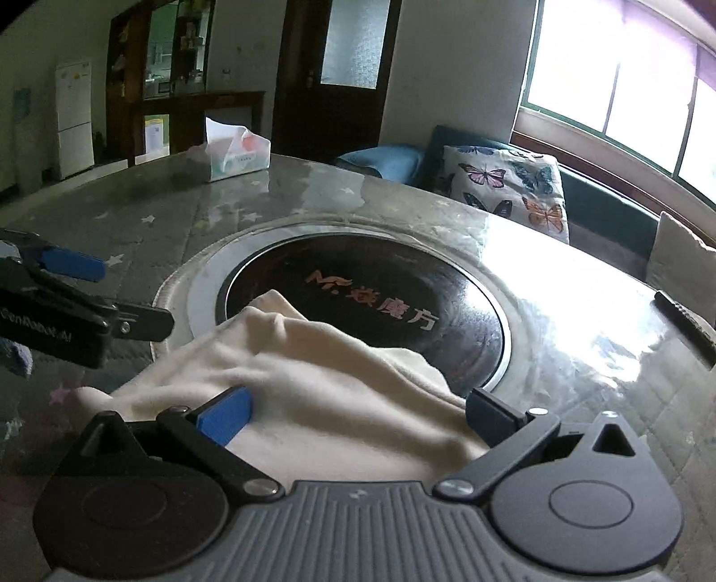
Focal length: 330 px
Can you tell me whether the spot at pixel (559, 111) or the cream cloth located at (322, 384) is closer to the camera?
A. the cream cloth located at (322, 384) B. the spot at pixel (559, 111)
A.
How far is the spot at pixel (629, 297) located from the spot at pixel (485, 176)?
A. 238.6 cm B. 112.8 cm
B.
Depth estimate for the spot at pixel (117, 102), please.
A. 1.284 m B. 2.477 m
B.
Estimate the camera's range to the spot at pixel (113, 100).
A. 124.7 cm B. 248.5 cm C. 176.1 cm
B.
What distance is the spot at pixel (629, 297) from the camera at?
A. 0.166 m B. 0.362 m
B.
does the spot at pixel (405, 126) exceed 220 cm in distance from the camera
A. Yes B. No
B.
